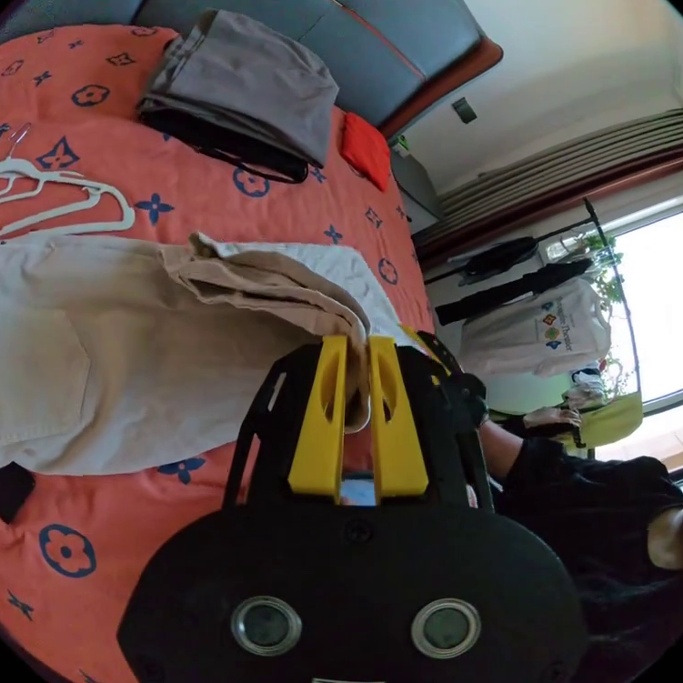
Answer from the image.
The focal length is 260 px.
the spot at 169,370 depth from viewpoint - 21.9 cm
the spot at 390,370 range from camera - 9.8 cm
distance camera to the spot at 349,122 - 58.2 cm
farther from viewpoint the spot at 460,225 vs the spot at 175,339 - the spot at 460,225
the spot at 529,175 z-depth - 99.0 cm
